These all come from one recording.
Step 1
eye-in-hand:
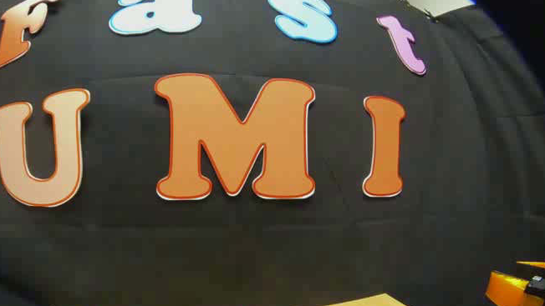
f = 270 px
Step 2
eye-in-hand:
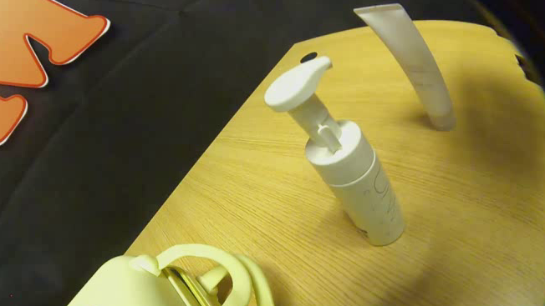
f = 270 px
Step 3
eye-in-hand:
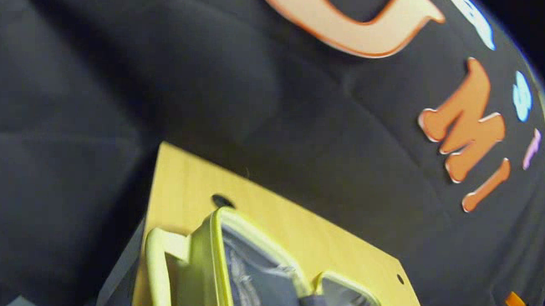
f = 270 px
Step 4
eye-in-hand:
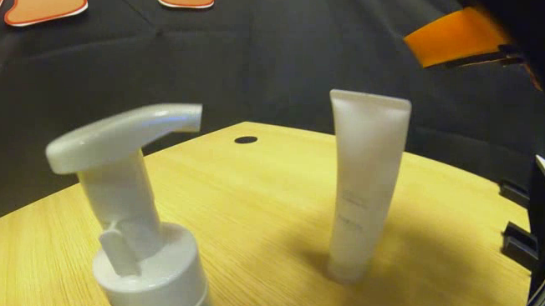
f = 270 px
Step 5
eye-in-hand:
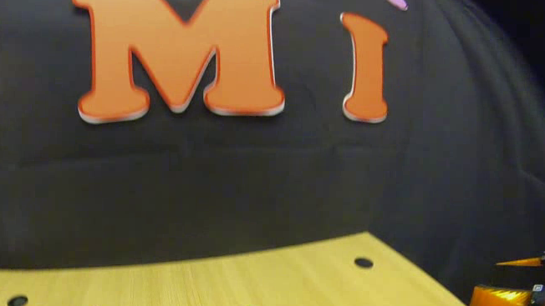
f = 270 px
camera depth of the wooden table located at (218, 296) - 464 mm
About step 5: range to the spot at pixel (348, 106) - 580 mm
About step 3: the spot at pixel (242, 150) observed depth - 560 mm
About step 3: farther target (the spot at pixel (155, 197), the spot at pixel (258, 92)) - the spot at pixel (258, 92)
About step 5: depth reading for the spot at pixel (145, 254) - 511 mm
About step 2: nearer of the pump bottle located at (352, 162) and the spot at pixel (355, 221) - the pump bottle located at (352, 162)
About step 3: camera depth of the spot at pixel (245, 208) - 520 mm
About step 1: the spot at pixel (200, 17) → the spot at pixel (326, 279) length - 816 mm
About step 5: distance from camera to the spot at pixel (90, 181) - 410 mm
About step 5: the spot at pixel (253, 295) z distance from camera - 481 mm
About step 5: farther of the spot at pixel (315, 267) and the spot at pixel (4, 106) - the spot at pixel (315, 267)
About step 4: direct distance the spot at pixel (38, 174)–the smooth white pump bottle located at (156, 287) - 502 mm
